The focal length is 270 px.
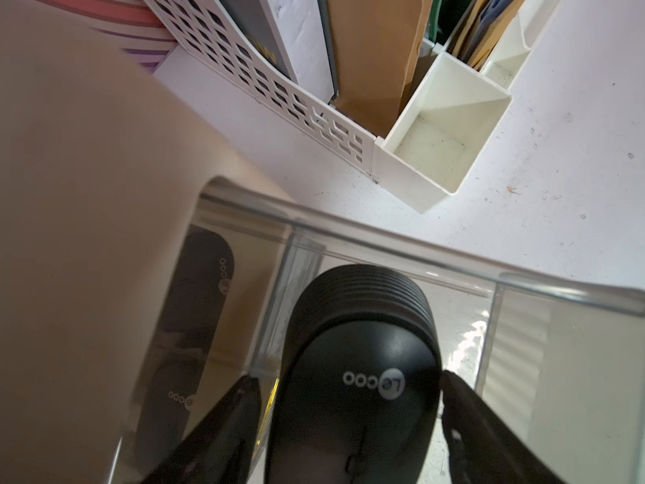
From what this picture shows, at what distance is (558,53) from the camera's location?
264mm

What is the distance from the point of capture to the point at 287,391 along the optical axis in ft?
0.294

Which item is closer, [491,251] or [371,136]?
[371,136]

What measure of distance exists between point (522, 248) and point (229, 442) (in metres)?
0.294

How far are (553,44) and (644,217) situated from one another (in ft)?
0.635

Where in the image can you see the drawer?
(579, 369)

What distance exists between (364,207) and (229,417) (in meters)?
0.230

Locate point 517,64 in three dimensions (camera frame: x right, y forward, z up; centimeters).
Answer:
(18.8, 24.1, 15.9)

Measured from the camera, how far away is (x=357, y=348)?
0.284ft

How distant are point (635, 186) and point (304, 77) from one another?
1.120ft

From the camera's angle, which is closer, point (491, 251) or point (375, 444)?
point (375, 444)

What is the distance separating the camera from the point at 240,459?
0.093 m

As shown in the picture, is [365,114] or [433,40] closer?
[433,40]

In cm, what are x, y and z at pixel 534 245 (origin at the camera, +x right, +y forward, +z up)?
(21.7, 25.7, -0.3)

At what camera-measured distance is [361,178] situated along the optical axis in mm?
286

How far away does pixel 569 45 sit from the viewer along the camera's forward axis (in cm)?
26.3

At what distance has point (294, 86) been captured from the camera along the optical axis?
0.698 ft

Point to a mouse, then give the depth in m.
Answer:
[361,318], 0.087 m

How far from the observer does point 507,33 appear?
224 millimetres
